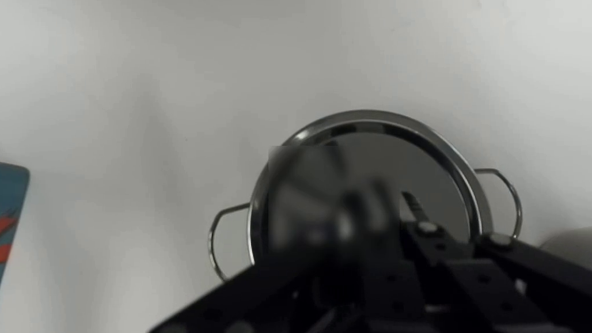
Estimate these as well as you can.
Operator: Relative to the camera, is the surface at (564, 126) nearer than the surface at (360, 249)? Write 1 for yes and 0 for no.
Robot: 0
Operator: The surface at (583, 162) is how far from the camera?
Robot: 24.4 cm.
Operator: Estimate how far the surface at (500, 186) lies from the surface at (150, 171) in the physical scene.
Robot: 20.1 cm.
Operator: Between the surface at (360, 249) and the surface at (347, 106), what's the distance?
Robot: 14.2 cm.
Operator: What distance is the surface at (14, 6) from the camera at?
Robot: 25.9 cm.
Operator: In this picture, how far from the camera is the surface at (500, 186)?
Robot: 24.2 cm.
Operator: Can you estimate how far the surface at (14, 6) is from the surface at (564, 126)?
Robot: 33.8 cm.
